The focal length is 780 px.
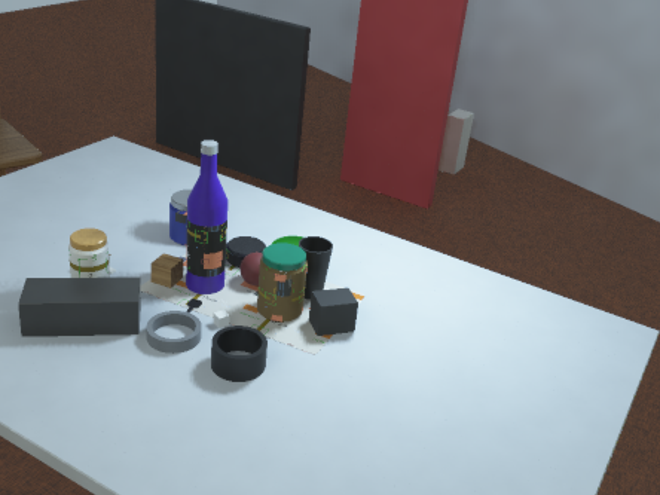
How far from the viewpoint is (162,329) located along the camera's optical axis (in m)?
1.411

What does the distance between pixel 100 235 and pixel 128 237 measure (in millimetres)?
264

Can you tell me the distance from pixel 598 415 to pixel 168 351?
2.423 feet

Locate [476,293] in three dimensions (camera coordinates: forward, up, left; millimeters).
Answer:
(1628, -96, -305)

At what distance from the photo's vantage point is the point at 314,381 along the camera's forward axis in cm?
132.6

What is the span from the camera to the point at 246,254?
1604 mm

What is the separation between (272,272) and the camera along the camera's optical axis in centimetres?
141.0

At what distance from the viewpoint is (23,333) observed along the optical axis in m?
1.347

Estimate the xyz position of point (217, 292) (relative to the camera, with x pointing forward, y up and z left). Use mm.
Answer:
(1533, -87, 220)

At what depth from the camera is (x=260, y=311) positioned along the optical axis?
146.7 cm

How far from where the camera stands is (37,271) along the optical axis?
1536mm

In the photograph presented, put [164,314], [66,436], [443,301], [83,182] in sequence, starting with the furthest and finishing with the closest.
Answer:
[83,182], [443,301], [164,314], [66,436]

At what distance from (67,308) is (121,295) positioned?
0.299 ft

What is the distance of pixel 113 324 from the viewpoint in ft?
4.494

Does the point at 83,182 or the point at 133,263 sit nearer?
the point at 133,263

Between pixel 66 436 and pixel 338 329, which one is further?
pixel 338 329

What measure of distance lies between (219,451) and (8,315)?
0.508 meters
